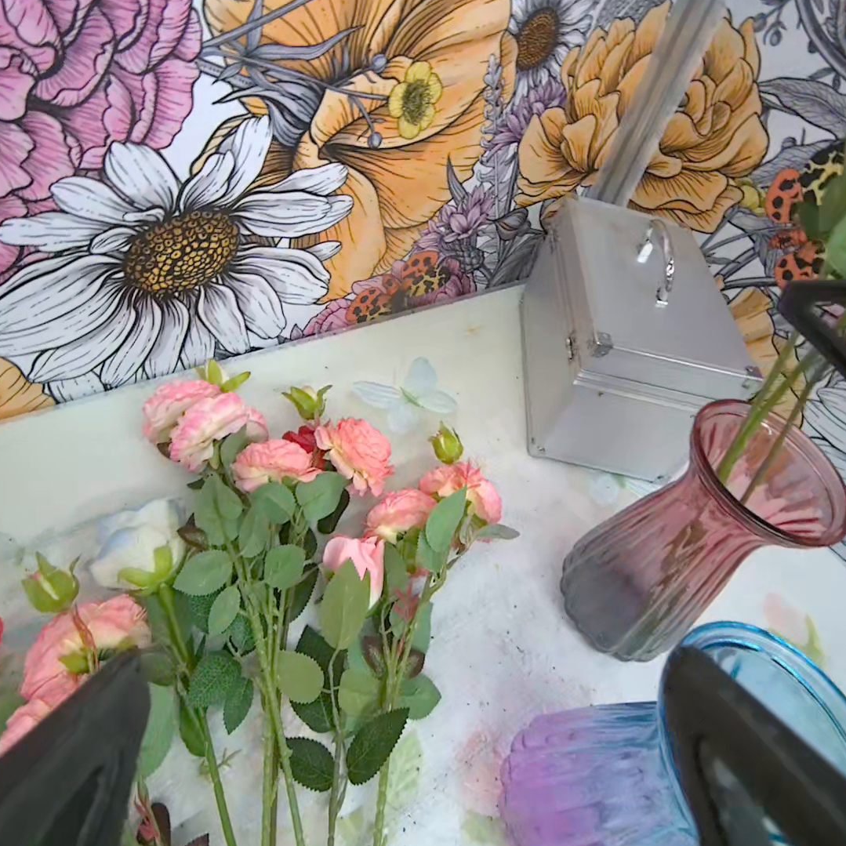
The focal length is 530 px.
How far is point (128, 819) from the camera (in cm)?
30.3
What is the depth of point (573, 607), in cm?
45.1
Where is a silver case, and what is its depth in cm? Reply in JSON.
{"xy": [630, 361], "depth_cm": 46.7}
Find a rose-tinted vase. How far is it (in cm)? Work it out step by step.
Location: (646, 570)
Opposite edges: (565, 607), (815, 446)
Apparent size = sqrt((815 - 565)**2 + (607 - 446)**2) = 297 px
True size ~ 22.1 cm
Distance from the camera = focal length * true size / apparent size = 530 * 22.1 / 297 = 39.4 cm
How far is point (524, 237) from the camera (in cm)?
74.9
